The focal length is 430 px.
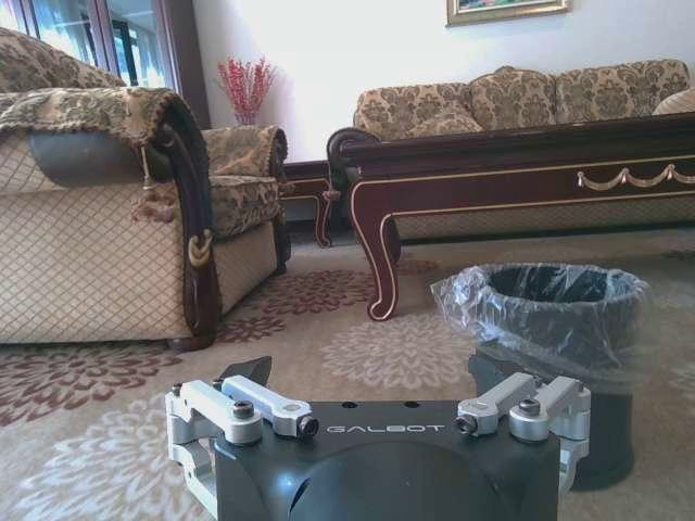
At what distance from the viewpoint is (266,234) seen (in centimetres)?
175.4

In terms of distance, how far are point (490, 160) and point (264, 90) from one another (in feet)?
7.949

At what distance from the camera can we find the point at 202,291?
114.1 cm

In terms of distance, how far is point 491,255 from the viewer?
6.584 feet

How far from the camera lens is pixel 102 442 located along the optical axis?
0.773 m

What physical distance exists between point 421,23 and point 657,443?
3.026 m

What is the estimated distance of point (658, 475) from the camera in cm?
58.5

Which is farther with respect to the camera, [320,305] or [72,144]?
[320,305]

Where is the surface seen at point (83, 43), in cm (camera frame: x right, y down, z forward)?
(-182.2, -152.0, 289.0)

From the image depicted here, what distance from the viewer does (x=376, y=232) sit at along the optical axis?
1.224 m

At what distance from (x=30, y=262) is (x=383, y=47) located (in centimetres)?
267.3

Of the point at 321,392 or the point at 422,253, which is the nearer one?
the point at 321,392

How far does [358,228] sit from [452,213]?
0.259m

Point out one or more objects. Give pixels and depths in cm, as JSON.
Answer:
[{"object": "bin", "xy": [565, 327], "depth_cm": 52.8}]

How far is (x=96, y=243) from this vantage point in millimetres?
1083

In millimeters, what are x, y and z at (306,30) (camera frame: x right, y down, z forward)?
(-314, -1687, 3043)

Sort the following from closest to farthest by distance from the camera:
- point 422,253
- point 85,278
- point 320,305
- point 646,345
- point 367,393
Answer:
point 646,345, point 367,393, point 85,278, point 320,305, point 422,253

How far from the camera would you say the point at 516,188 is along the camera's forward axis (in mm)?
1151
